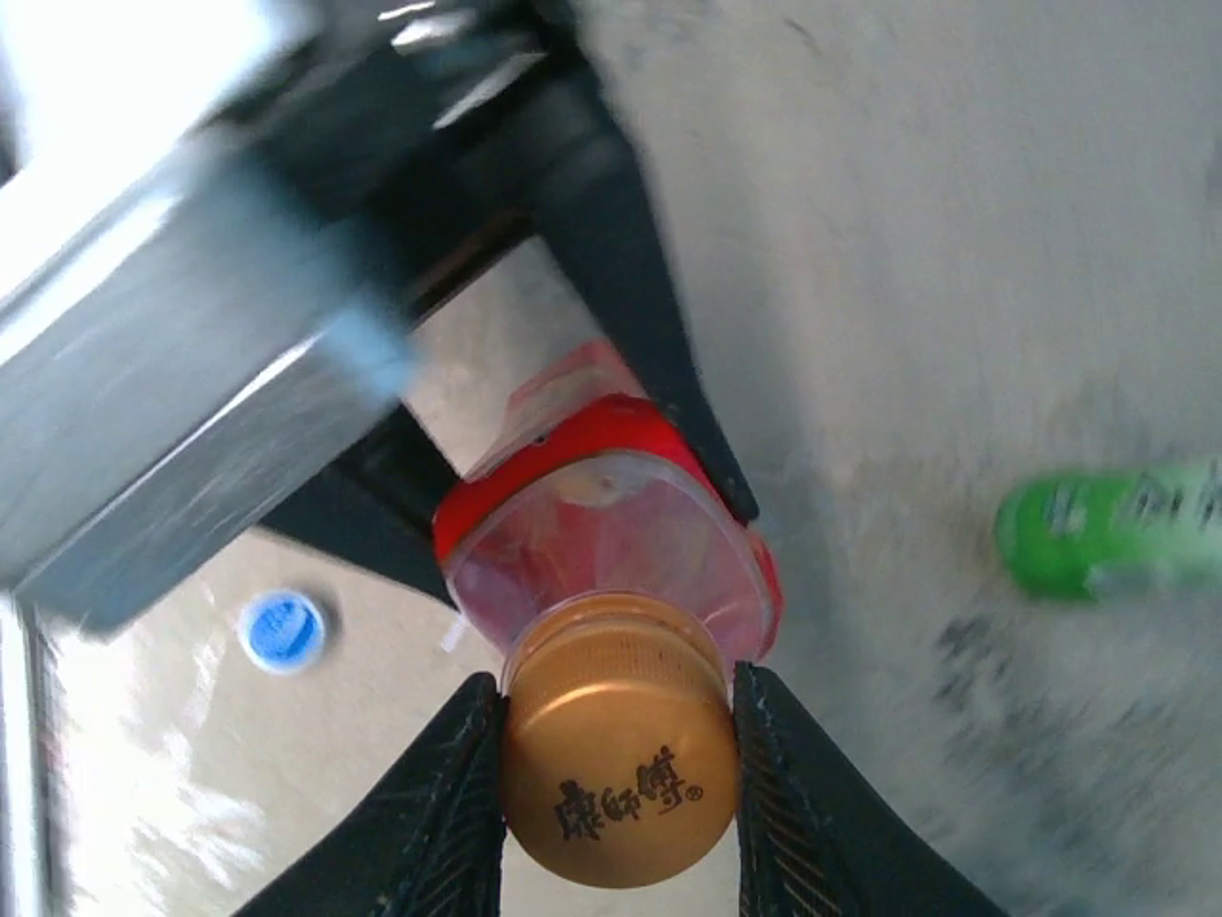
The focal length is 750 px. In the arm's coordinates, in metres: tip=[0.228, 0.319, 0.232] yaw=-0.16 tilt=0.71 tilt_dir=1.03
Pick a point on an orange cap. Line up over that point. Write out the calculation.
Orange cap: pixel (621, 753)
Going straight down, the gripper lands at: (622, 709)
Offset right in the picture ≈ -0.003 m
Offset up in the picture ≈ -0.004 m
Picture right, in the arm's axes = (cos(yaw), sin(yaw)) = (cos(-0.16), sin(-0.16)) = (0.987, -0.159)
Picture up, in the arm's axes = (-sin(yaw), cos(yaw)) = (0.159, 0.987)
Move = offset right * picture right + offset up * picture up = -0.003 * (0.987, -0.159) + (-0.004) * (0.159, 0.987) = (-0.004, -0.003) m
New position = tip + move = (0.228, 0.319) + (-0.004, -0.003) = (0.224, 0.316) m
Length of the move = sqrt((-0.004)^2 + (-0.003)^2) = 0.005 m
Lined up before the move (within 0.02 m)? 0.005 < 0.02, so yes
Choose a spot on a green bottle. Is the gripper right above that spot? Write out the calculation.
Green bottle: pixel (1110, 533)
Going straight down, the gripper lands at: (622, 709)
Offset right in the picture ≈ 0.268 m
Offset up in the picture ≈ 0.035 m
Picture right, in the arm's axes = (cos(yaw), sin(yaw)) = (cos(-0.16), sin(-0.16)) = (0.987, -0.159)
Picture up, in the arm's axes = (-sin(yaw), cos(yaw)) = (0.159, 0.987)
Move = offset right * picture right + offset up * picture up = 0.268 * (0.987, -0.159) + 0.035 * (0.159, 0.987) = (0.270, -0.008) m
New position = tip + move = (0.228, 0.319) + (0.270, -0.008) = (0.498, 0.311) m
Length of the move = sqrt(0.270^2 + (-0.008)^2) = 0.270 m
Lined up (within 0.02 m)? 0.270 >= 0.02, so no
